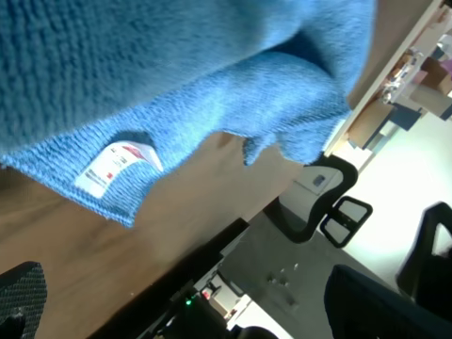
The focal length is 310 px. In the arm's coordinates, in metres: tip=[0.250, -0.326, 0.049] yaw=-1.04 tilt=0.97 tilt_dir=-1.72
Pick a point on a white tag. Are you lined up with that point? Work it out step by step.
White tag: pixel (121, 153)
Going straight down, the gripper lands at: (71, 178)
Offset right in the image ~ 0.022 m
Offset up in the image ~ -0.007 m, after correcting for the viewing angle (in raw pixels, the point is above the landing spot)
Image right, in the arm's axes = (cos(yaw), sin(yaw)) = (cos(-1.04), sin(-1.04)) = (0.506, -0.862)
Image up, in the arm's axes = (-sin(yaw), cos(yaw)) = (0.862, 0.506)
Move = offset right * image right + offset up * image up = 0.022 * (0.506, -0.862) + (-0.007) * (0.862, 0.506) = (0.005, -0.023) m
New position = tip + move = (0.250, -0.326) + (0.005, -0.023) = (0.255, -0.349) m
Length of the move = sqrt(0.005**2 + (-0.023)**2) = 0.024 m
Lined up (within 0.02 m)? 0.024 >= 0.02, so no
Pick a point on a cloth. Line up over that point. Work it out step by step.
Cloth: pixel (44, 78)
Going straight down, the gripper lands at: (71, 178)
Offset right in the image ~ 0.000 m
Offset up in the image ~ 0.059 m
Image right, in the arm's axes = (cos(yaw), sin(yaw)) = (cos(-1.04), sin(-1.04)) = (0.506, -0.862)
Image up, in the arm's axes = (-sin(yaw), cos(yaw)) = (0.862, 0.506)
Move = offset right * image right + offset up * image up = 0.000 * (0.506, -0.862) + 0.059 * (0.862, 0.506) = (0.051, 0.030) m
New position = tip + move = (0.250, -0.326) + (0.051, 0.030) = (0.301, -0.296) m
Length of the move = sqrt(0.051**2 + 0.030**2) = 0.059 m
Already lined up (within 0.02 m)? 0.059 >= 0.02, so no
